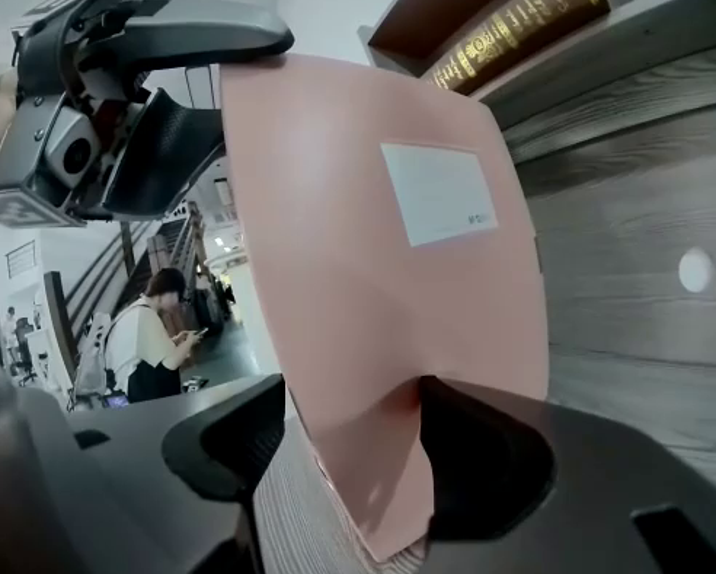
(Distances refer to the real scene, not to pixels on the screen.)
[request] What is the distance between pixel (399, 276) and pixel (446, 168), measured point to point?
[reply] 2.5 in
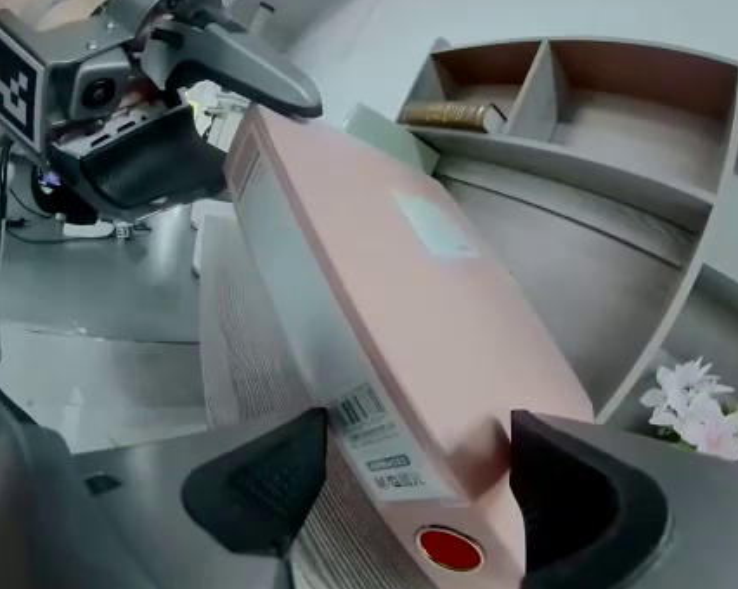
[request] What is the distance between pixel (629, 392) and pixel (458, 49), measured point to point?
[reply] 27.2 in
